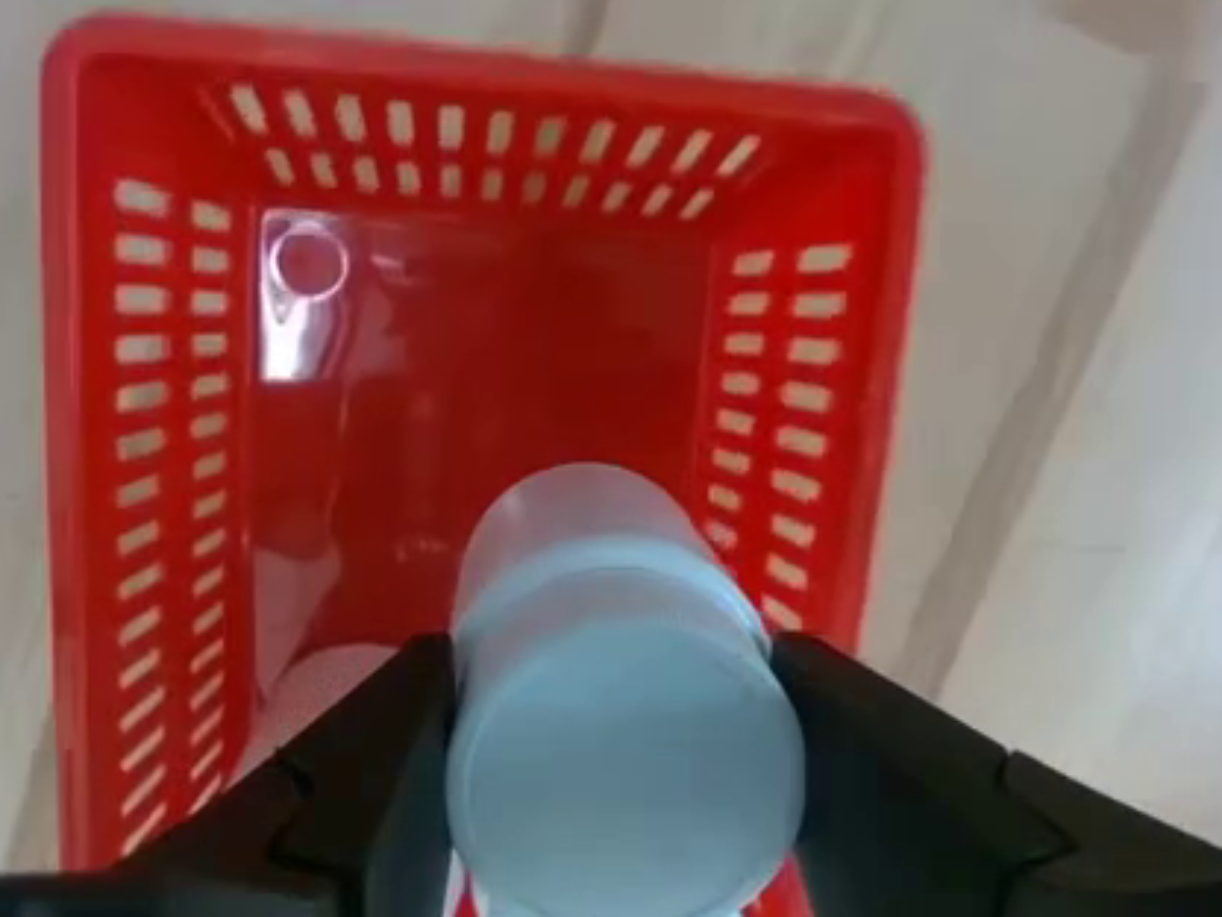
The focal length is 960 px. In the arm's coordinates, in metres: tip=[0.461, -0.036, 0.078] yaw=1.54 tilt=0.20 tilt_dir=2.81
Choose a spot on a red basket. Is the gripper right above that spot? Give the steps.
Red basket: pixel (489, 383)
Spot straight below the gripper: (637, 686)
Gap right in the picture ~ -0.016 m
Gap up in the picture ~ 0.033 m
Picture right, in the arm's axes = (cos(yaw), sin(yaw)) = (cos(1.54), sin(1.54)) = (0.031, 1.000)
Picture up, in the arm's axes = (-sin(yaw), cos(yaw)) = (-1.000, 0.031)
Move = gap right * picture right + gap up * picture up = -0.016 * (0.031, 1.000) + 0.033 * (-1.000, 0.031) = (-0.033, -0.015) m
Target = tip + move = (0.461, -0.036) + (-0.033, -0.015) = (0.428, -0.051) m
Length of the move = sqrt((-0.033)**2 + (-0.015)**2) = 0.036 m
Lined up (within 0.02 m)? 0.036 >= 0.02, so no
